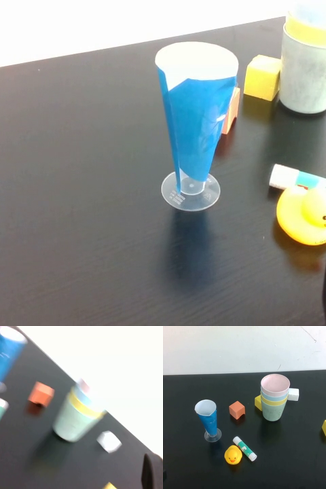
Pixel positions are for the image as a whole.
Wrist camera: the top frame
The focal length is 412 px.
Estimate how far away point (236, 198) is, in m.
0.369
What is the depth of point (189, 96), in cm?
27.8
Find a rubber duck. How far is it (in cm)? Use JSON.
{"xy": [308, 215], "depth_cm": 31.9}
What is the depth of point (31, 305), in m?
0.277
